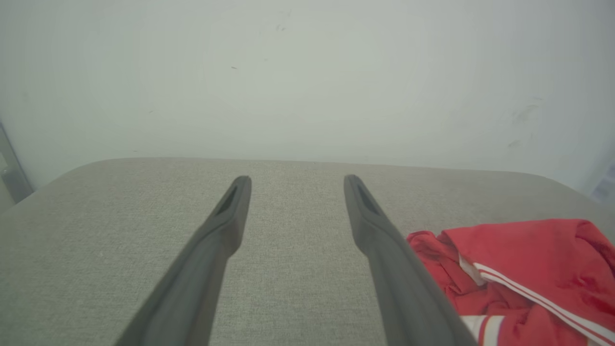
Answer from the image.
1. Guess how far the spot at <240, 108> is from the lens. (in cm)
60.3 cm
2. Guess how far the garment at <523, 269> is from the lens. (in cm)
20.0 cm
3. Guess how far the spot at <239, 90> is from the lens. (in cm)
58.2 cm
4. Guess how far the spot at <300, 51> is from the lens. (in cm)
55.5 cm
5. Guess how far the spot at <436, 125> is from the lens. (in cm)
67.5 cm
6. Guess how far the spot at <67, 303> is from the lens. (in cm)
19.6 cm
